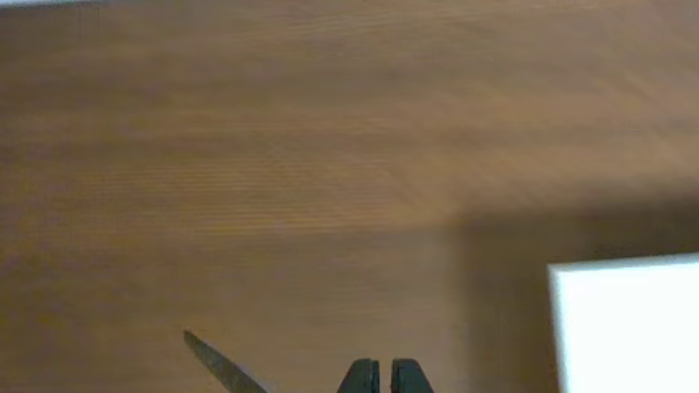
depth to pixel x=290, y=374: 28.6 centimetres.
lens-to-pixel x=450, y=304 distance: 28.4 centimetres.
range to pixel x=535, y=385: 27.4 centimetres.
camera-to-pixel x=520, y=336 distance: 27.8 centimetres.
